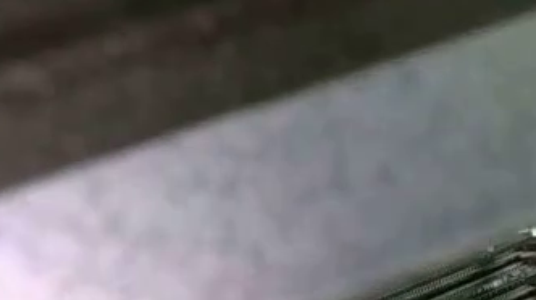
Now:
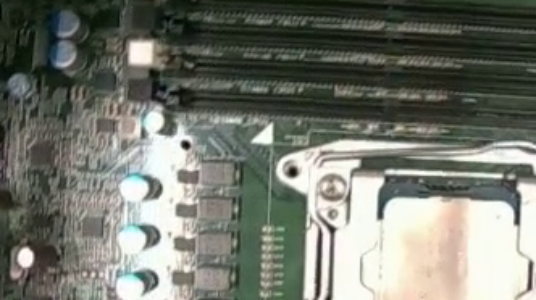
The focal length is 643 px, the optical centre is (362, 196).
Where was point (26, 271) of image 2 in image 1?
out of view
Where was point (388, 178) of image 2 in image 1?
out of view
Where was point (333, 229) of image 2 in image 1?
out of view
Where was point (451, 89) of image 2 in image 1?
out of view
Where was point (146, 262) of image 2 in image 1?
out of view
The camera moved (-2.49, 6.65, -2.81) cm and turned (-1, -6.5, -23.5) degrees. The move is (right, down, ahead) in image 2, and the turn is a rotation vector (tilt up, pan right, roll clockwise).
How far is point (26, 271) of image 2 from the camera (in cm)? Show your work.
In image 1: out of view, so can't triangulate
Depth ~ 19.1 cm
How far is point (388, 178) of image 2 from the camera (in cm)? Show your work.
In image 1: out of view, so can't triangulate
Depth ~ 19.4 cm
